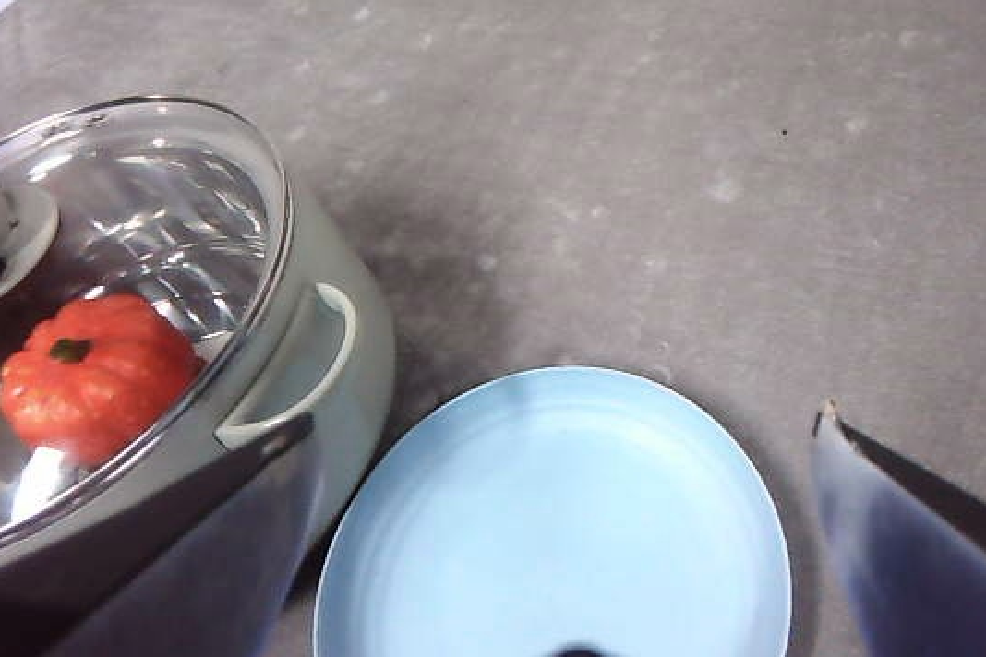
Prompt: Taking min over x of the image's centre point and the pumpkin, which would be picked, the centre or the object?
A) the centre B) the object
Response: B

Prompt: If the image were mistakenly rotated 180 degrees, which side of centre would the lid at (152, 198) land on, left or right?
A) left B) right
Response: B

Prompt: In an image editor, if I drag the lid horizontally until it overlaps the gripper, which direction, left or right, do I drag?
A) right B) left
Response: A

